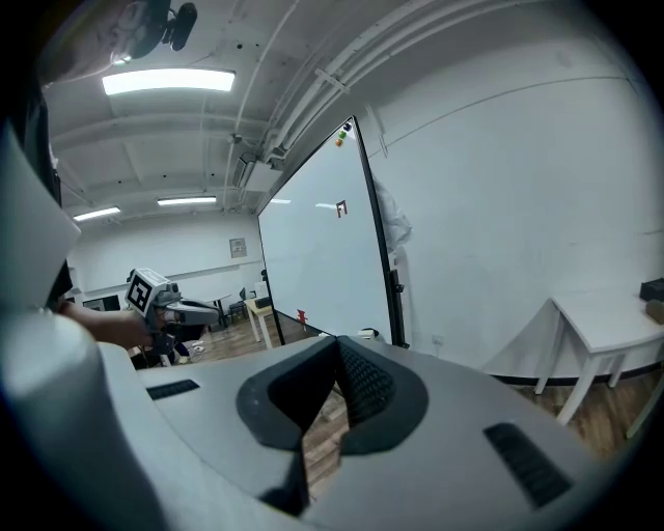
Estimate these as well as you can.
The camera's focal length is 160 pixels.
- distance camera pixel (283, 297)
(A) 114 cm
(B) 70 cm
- (A) 114 cm
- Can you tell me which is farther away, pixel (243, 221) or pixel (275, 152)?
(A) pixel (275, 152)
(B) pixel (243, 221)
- (B) pixel (243, 221)
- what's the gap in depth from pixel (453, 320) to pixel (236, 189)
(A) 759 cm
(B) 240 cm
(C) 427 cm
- (B) 240 cm
